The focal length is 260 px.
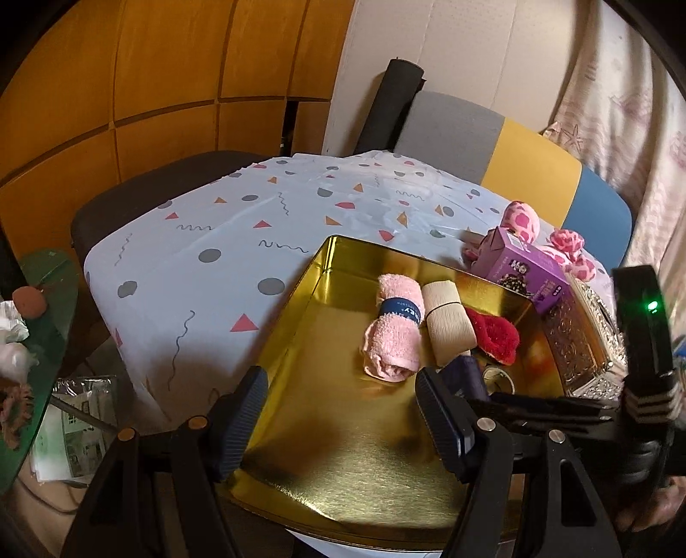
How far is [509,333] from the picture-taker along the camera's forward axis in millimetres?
249

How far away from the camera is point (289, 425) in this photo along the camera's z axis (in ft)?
0.601

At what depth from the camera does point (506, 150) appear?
2.388ft

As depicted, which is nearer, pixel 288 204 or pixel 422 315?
pixel 422 315

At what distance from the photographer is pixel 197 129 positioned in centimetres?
62.7

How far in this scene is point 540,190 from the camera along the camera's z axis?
718 millimetres

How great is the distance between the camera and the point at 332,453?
0.570 ft

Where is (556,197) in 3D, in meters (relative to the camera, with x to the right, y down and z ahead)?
(0.823, -0.389, 0.692)

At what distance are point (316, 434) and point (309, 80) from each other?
1345mm

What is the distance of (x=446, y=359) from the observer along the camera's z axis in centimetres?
23.6

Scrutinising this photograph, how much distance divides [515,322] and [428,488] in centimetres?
24.3

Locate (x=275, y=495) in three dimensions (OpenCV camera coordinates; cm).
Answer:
(-4.5, 13.6, 14.2)

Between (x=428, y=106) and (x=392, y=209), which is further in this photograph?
(x=428, y=106)

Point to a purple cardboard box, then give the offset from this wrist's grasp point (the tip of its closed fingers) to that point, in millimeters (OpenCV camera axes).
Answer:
[528,271], offset (226, -70, 128)

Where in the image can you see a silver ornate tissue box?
[579,339]

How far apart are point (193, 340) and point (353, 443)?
168 mm

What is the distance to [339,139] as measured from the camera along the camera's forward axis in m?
1.281

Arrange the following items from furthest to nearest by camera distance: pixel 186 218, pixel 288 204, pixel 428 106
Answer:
pixel 428 106 > pixel 288 204 > pixel 186 218

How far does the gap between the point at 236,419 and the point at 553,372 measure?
290mm

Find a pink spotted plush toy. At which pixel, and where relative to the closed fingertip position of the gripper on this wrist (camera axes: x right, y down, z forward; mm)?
(521,219), offset (286, -161, 199)
